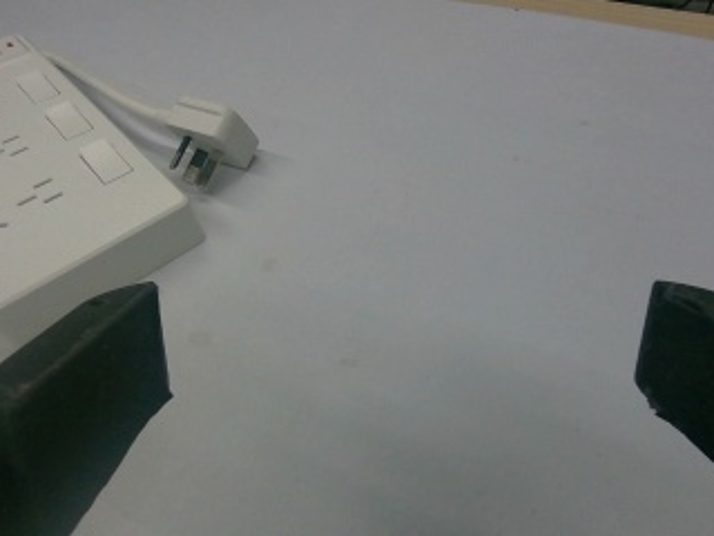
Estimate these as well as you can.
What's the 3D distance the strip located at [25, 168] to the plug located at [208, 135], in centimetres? 8.5 cm
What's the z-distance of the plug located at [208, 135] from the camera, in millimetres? 223 mm
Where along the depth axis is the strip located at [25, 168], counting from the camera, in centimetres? 22.0 cm
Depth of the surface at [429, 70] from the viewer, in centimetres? 31.6 cm
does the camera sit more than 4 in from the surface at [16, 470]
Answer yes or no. No
